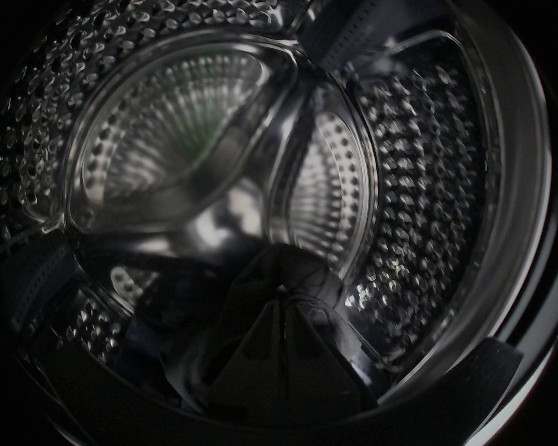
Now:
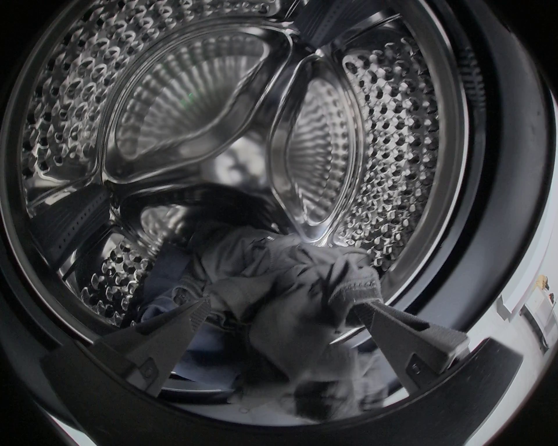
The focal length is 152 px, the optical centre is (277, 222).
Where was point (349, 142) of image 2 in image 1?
[359, 189]
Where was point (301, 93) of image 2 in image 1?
[308, 129]
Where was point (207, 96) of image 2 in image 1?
[190, 129]
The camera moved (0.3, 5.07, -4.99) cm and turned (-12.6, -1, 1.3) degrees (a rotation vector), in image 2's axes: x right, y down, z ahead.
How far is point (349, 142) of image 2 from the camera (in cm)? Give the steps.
Same point in image 1: (359, 189)
Lens distortion: too large to triangulate
Depth by eye ≈ 29.0 cm
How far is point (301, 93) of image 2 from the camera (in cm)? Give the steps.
Same point in image 1: (308, 129)
Lens distortion: too large to triangulate
Depth by eye ≈ 19.7 cm
